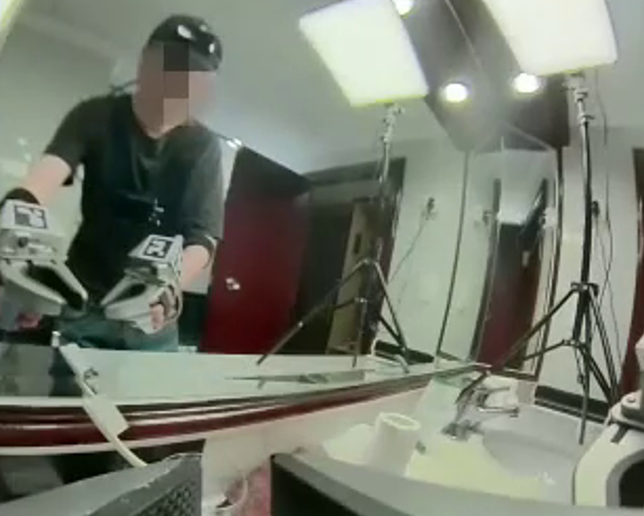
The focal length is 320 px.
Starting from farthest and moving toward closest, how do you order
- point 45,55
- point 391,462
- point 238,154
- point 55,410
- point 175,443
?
point 238,154 → point 45,55 → point 391,462 → point 175,443 → point 55,410

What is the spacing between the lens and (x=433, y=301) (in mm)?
1687

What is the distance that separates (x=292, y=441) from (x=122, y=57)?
194.0cm

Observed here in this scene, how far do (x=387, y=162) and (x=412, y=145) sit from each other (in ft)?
2.986

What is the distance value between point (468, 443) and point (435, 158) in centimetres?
155.8

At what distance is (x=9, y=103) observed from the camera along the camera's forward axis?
0.929 metres

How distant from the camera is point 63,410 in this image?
16.2cm

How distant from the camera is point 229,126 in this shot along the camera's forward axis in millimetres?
1947

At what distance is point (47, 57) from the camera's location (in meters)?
1.044

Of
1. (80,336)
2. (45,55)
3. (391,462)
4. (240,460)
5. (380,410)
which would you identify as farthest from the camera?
(45,55)

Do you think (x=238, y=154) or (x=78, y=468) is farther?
(x=238, y=154)

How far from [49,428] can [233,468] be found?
208 mm

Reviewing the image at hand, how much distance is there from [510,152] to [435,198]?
0.465 m

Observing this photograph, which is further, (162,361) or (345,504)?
(162,361)

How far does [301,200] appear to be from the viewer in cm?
235.1

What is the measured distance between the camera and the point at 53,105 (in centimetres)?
110.5

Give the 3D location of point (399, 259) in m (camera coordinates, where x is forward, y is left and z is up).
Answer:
(1.853, -0.442, -0.003)

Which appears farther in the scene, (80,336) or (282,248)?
(282,248)

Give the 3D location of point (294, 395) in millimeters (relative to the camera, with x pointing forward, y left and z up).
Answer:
(369, 29, -169)

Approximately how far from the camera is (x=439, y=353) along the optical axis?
5.250 ft

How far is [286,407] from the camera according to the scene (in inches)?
13.77

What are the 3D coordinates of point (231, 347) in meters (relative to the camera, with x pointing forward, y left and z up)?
(1.893, 0.560, -0.568)

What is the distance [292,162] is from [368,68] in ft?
4.425
